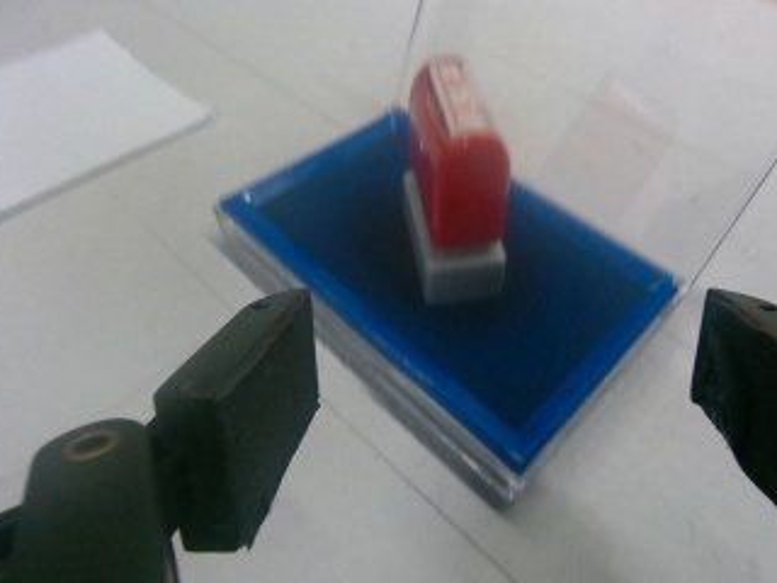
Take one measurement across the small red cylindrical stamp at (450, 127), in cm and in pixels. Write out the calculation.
True size ≈ 5.4 cm
Opposite edges: (433, 58), (481, 244)
Apparent size = √((481 - 433)² + (244 - 58)²) = 192 px
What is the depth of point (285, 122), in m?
0.237
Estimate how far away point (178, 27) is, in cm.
28.8
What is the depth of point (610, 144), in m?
0.240
